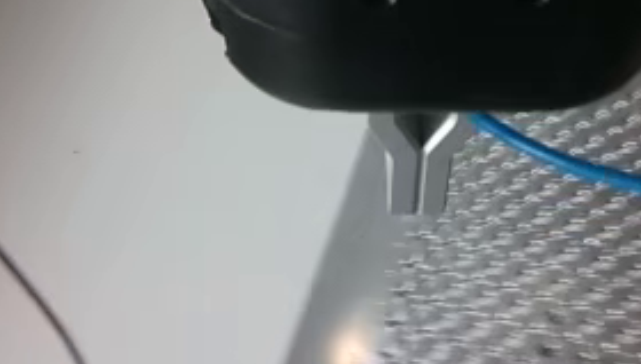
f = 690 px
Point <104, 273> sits 51.4 cm from the camera.
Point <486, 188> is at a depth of 45.0 cm.
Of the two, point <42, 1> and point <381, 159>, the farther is point <42, 1>.
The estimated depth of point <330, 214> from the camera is 48.1 cm.
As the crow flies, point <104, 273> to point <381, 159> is 21.6 cm.
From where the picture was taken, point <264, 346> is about 44.9 cm away.
